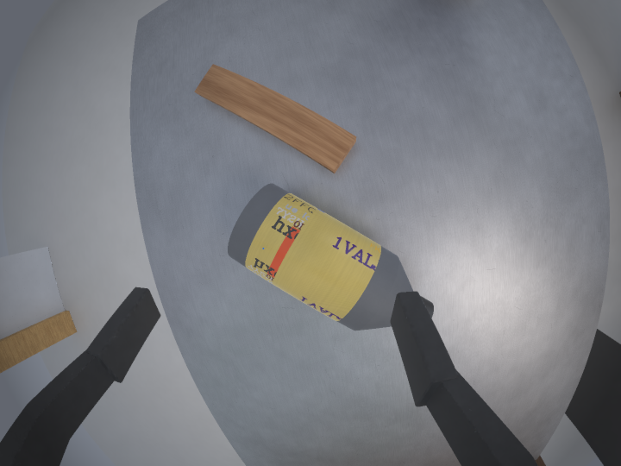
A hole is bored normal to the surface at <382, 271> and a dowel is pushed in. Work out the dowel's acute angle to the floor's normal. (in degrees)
42°.
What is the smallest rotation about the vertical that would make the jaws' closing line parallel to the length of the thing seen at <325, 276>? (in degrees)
30°.
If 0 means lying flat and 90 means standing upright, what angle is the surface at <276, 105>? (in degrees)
0°.
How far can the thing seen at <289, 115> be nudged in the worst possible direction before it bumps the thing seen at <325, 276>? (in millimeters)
30 mm.
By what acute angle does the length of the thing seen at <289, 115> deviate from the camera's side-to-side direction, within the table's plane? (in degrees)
34°.
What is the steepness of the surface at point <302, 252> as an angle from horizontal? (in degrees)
14°.
